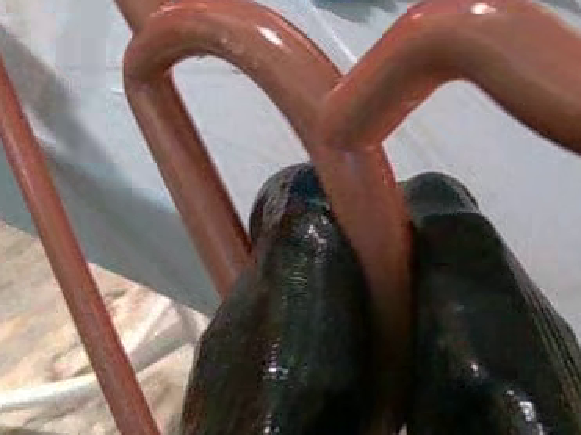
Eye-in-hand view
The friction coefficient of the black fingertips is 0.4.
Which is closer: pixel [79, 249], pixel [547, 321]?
Depth-wise, of pixel [79, 249] and pixel [547, 321], the nearer is pixel [547, 321].
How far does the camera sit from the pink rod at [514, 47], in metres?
From the lens, the pink rod at [514, 47] is about 0.052 m away.
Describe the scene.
Two glossy black gripper fingers are around part of a shiny reddish-pink hanger. Behind it is a pale grey-white surface, with a beige area and a whitish curved strip at the lower left.
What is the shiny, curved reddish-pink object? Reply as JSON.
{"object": "hanger"}
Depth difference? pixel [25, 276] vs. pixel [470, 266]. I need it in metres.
The range offset of pixel [25, 276] beyond pixel [470, 266] is 0.929 m.
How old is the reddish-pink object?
I can't tell its age from the photo.
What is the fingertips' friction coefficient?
It is 0.4.
